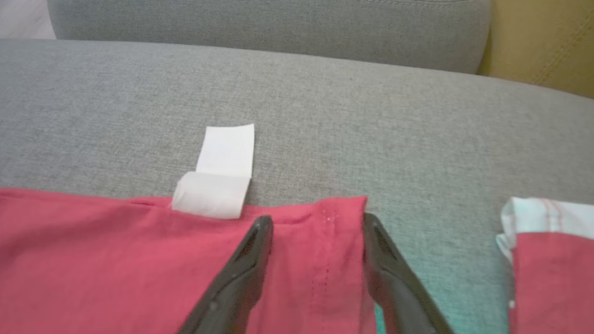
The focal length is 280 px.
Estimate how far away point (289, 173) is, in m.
0.130
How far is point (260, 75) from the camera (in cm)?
17.3
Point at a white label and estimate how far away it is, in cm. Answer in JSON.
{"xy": [222, 173], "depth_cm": 12.7}
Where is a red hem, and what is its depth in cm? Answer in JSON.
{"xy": [323, 257], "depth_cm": 10.4}
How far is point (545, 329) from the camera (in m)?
0.093
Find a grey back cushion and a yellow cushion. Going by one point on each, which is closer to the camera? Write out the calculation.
Grey back cushion: at (267, 11), depth ~ 29.0 cm
Yellow cushion: at (585, 33), depth ~ 24.2 cm
Depths: 24.2 < 29.0
Answer: yellow cushion
